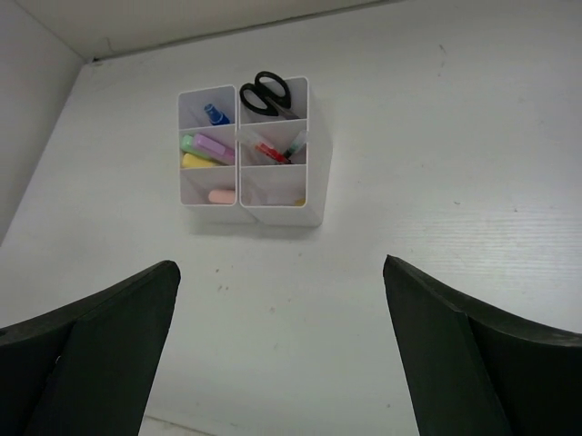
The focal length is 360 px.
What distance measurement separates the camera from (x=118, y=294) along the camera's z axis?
0.103 metres

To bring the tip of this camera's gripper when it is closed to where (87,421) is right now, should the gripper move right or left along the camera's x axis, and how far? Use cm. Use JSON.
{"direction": "left", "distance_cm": 4.4}

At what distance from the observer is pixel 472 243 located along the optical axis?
1.384ft

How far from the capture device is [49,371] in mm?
72

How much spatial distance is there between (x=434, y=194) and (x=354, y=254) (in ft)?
0.420

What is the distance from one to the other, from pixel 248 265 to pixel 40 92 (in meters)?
0.715

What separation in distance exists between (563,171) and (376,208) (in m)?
0.220

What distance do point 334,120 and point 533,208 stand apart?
0.295 metres

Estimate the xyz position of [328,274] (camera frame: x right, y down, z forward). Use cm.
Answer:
(4.7, 7.0, 46.7)

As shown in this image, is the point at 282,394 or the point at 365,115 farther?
the point at 365,115

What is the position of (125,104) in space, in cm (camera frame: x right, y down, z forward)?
(-35.8, -24.9, 76.2)

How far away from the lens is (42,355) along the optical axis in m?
0.070

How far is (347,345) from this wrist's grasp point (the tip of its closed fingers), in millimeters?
314

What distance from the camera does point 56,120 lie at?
0.861 meters

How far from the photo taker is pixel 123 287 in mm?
109

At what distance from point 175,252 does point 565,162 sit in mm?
543

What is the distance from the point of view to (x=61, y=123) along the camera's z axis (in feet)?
2.683

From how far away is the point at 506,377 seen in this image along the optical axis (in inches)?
2.53

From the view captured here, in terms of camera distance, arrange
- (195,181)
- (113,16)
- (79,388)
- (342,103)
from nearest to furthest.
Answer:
(79,388), (195,181), (342,103), (113,16)

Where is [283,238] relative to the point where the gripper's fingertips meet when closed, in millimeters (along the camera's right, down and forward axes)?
(-8, 6, 361)

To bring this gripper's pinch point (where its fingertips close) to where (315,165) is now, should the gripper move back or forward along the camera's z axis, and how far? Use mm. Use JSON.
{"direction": "forward", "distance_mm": 311}

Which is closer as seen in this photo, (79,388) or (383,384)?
(79,388)

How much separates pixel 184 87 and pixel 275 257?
427 millimetres

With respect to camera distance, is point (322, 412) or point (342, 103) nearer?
point (322, 412)

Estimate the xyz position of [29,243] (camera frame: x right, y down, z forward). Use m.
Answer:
(-0.516, 0.046, 0.697)

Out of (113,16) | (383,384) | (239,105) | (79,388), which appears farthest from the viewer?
(113,16)

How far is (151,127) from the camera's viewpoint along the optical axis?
27.65 inches
